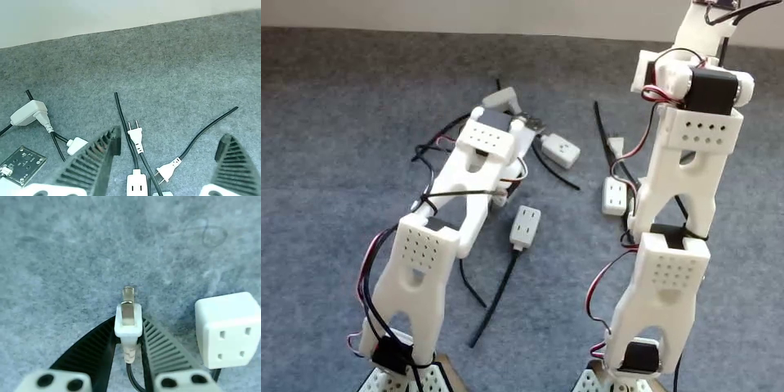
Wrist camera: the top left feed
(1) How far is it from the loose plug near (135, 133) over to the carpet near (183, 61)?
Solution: approx 0.160 m
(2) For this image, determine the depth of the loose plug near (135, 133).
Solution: The depth is 0.290 m.
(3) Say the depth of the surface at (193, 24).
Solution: It's 0.365 m away.
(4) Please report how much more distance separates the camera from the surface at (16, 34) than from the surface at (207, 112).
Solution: Close to 0.051 m.
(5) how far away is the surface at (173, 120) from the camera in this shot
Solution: The camera is 0.306 m from the surface at (173, 120).
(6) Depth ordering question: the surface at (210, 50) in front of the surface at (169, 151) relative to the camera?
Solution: no
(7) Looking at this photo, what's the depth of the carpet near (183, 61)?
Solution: It's roughly 0.339 m from the lens.
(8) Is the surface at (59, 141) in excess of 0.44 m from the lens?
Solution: no
